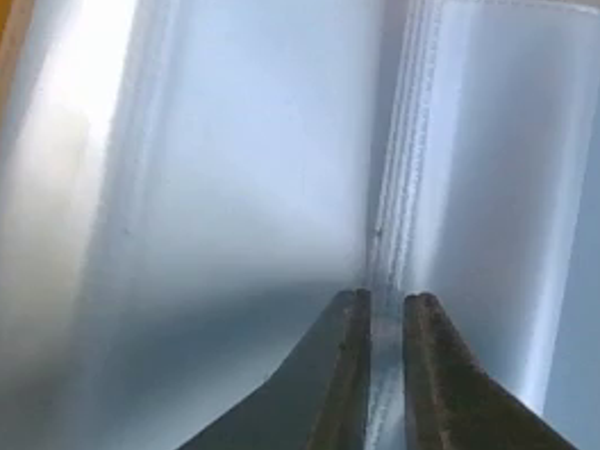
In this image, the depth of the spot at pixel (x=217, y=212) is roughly 5.7 inches.
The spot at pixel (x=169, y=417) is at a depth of 5.7 inches.
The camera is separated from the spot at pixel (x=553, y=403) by 5.9 inches.
